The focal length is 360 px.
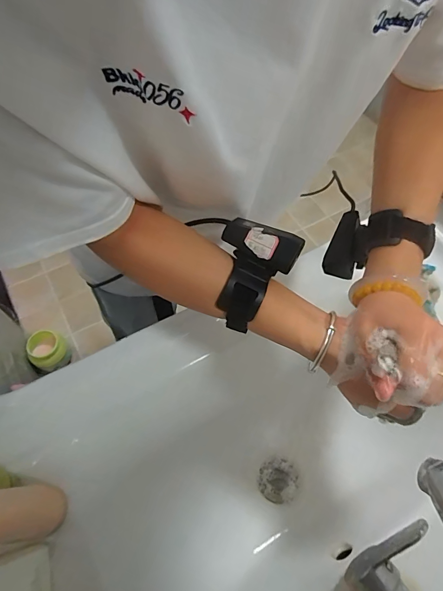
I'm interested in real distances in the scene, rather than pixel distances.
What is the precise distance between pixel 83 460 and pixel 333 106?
45.2cm

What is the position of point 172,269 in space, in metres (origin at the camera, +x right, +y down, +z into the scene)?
(-0.043, -0.023, 0.321)

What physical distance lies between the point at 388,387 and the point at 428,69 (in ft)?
0.896

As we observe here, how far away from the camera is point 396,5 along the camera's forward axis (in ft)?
0.768

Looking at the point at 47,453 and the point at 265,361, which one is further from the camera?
the point at 265,361

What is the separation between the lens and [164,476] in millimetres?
474

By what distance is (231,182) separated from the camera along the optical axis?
0.939ft

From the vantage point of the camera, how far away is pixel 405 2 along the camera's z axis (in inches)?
9.16

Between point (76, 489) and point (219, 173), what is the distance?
1.256 ft

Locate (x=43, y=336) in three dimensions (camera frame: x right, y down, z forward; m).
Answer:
(-0.596, 0.136, 1.220)

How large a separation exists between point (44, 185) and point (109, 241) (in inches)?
3.39

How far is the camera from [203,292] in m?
0.327

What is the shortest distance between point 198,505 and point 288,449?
6.25 inches

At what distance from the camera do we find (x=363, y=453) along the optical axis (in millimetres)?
548

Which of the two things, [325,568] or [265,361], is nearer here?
[325,568]

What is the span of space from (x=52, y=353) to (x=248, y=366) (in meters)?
0.865

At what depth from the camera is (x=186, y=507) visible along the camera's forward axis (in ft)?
1.569

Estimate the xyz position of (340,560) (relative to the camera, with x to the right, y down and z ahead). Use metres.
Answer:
(0.134, 0.299, 0.411)

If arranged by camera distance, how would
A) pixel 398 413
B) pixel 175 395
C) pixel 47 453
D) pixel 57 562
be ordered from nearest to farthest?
1. pixel 398 413
2. pixel 57 562
3. pixel 47 453
4. pixel 175 395

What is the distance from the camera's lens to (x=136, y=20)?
0.525 ft

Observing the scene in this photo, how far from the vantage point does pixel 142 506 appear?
0.452 meters

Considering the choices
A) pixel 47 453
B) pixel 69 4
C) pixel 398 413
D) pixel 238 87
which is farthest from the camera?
pixel 47 453

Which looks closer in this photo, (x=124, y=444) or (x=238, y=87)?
(x=238, y=87)
